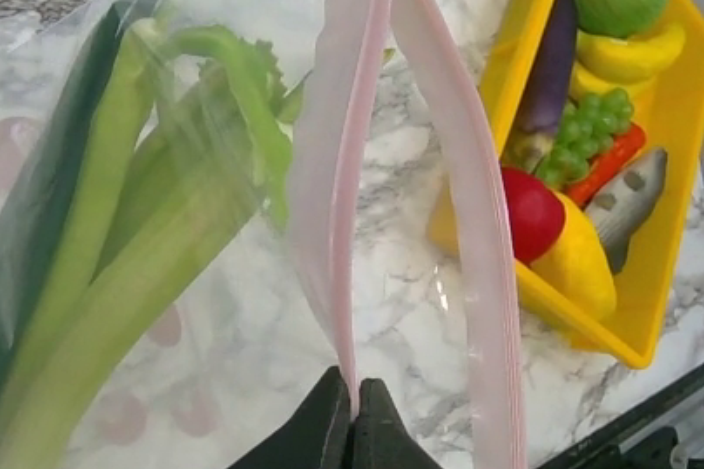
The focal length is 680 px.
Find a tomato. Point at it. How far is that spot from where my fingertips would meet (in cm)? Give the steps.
Where the fingertips would meet: pixel (351, 394), depth ≈ 14.9 cm
Tomato: pixel (528, 213), depth ≈ 49.0 cm
Forward = object depth - fingertip depth = 49.0 - 14.9 = 34.1 cm
Right of the fingertips ≈ 11.2 cm
Down from the fingertips ≈ -8.7 cm
Total distance = sqrt(forward^2 + right^2 + down^2) = sqrt(34.1^2 + 11.2^2 + (-8.7)^2) = 36.9 cm
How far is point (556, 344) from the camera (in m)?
0.617
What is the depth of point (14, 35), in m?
0.362
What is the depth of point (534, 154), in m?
0.528
